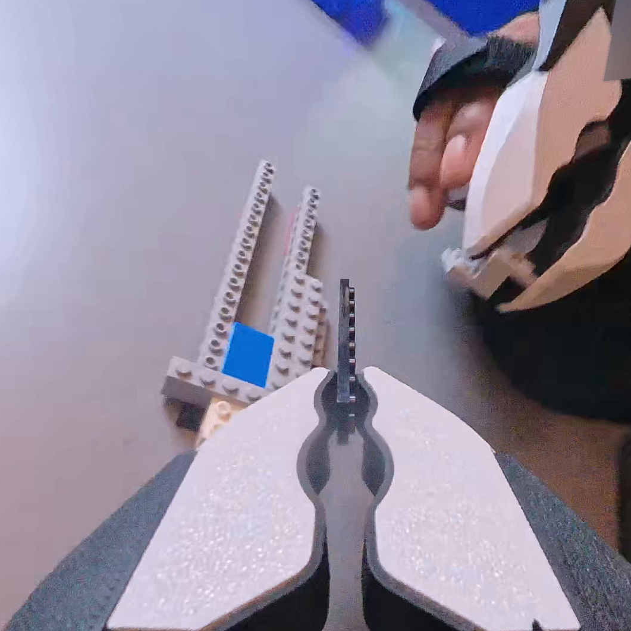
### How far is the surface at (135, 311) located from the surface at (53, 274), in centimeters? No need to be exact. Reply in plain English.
Best guess: 3 cm.

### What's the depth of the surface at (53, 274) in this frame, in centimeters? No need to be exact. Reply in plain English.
Close to 18 cm.

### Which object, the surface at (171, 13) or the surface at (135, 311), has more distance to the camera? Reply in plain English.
That would be the surface at (171, 13).

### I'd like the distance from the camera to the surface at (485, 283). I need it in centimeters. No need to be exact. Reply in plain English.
Looks like 15 cm.

